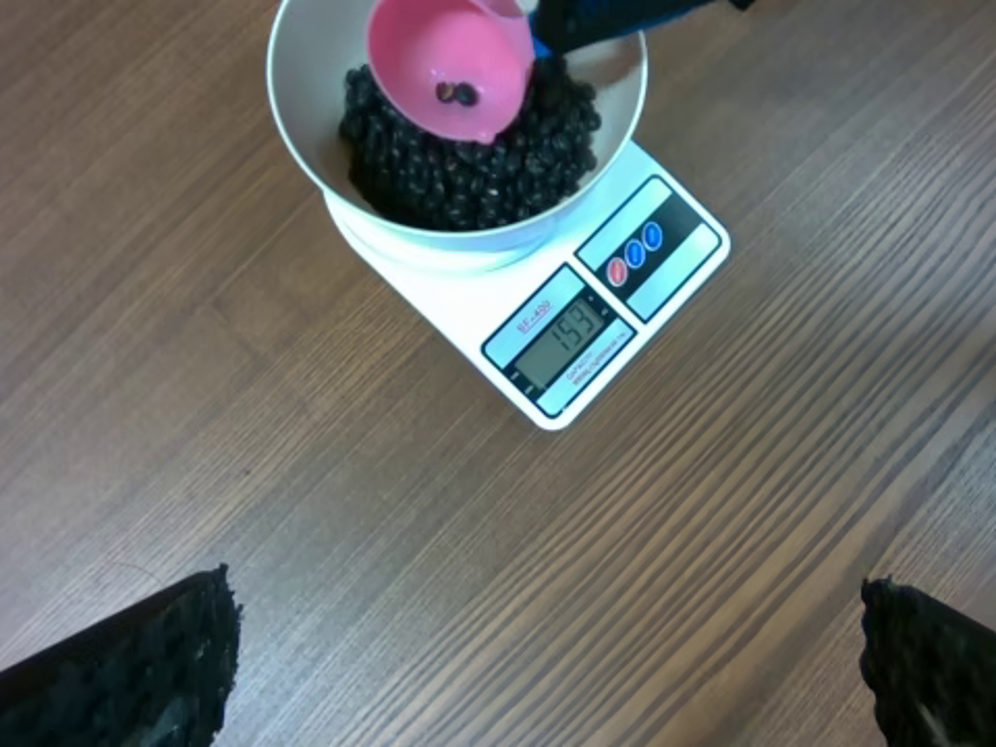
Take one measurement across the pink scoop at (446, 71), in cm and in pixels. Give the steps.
True span ≈ 6.8 cm
Edges: (374, 71), (530, 71)
Apparent span = 530 − 374 = 156 px
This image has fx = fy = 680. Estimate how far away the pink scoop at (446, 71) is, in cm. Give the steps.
Depth = focal length × true span ÷ apparent span = 680 × 6.8 ÷ 156 = 29.6 cm
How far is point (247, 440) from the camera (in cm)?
36.4
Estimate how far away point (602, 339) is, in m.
0.363
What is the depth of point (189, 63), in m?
0.401
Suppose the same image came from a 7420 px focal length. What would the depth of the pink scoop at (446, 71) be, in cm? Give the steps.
Depth = focal length × true span ÷ apparent span = 7420 × 6.8 ÷ 156 = 323.4 cm
